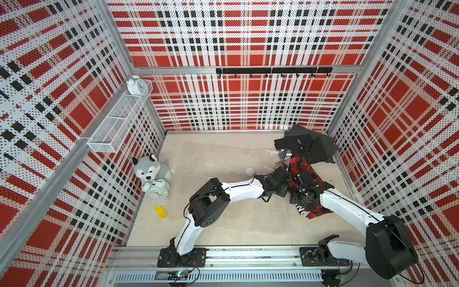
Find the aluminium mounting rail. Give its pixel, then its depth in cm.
(263, 256), 76.1 cm
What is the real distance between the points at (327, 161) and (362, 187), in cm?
22.1
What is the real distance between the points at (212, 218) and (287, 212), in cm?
43.9
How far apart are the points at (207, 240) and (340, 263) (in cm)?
57.3
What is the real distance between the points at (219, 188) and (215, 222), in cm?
11.0
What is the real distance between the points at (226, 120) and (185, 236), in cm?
82.1
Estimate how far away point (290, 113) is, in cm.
119.6
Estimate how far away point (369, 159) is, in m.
0.91
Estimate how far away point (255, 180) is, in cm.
65.3
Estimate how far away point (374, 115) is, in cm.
87.9
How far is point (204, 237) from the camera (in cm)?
81.4
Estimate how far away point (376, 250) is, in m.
0.42
